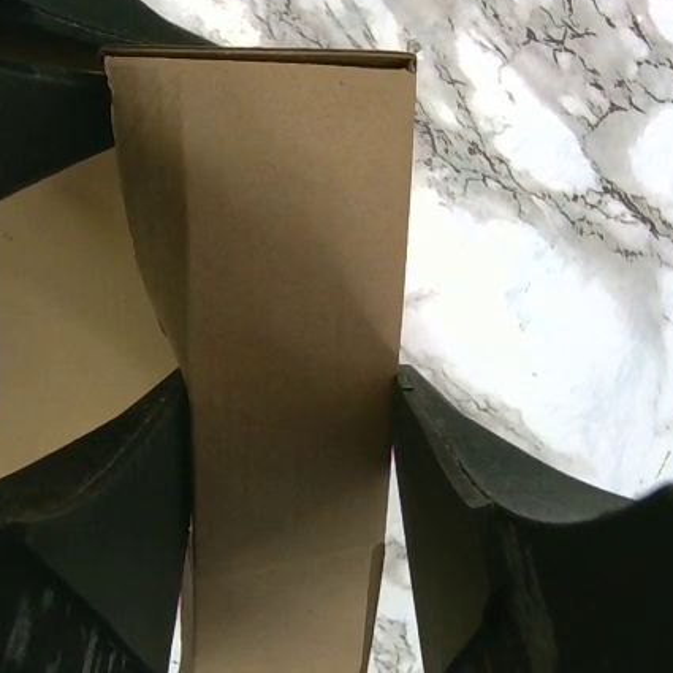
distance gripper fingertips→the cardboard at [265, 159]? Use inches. 2.2 inches
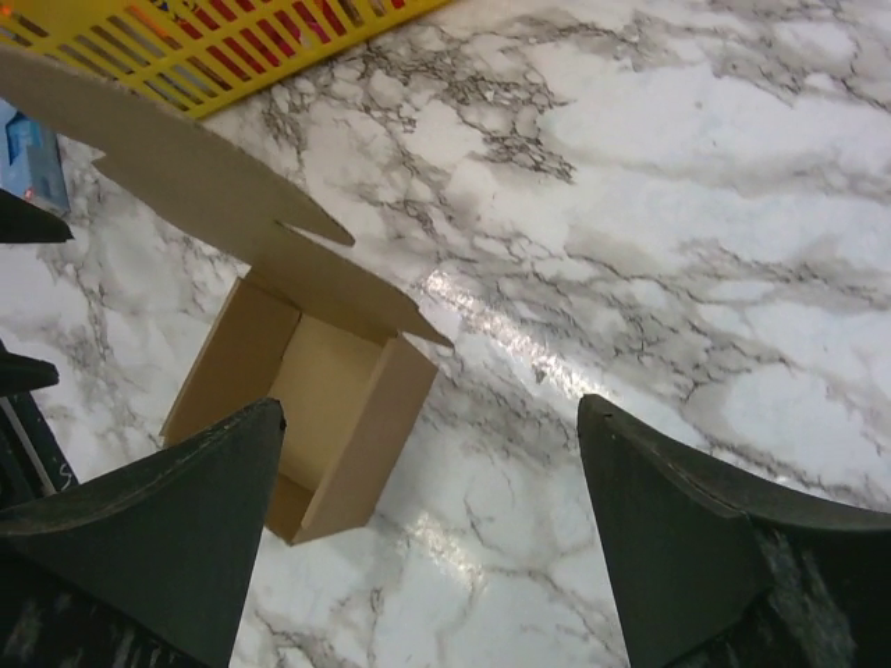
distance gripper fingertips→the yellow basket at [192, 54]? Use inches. 14.6 inches
